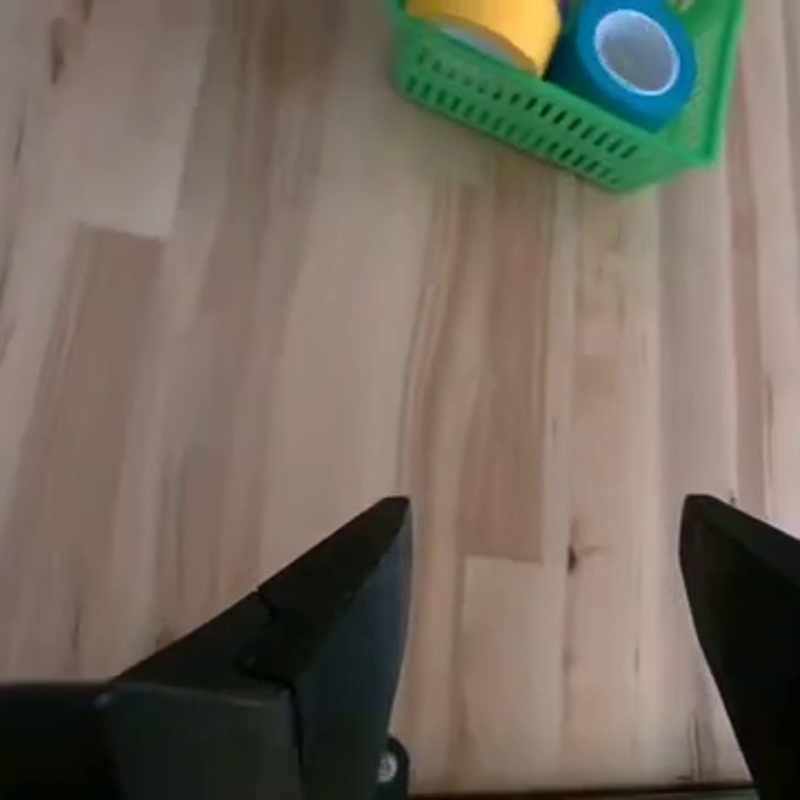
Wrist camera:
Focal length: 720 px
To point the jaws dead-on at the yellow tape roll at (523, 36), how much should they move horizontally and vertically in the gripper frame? Right: 2mm; up: 90mm
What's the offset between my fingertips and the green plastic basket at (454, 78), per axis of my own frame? Left: 25mm; up: 77mm; forward: 235mm
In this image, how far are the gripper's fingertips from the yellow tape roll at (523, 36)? About 222mm
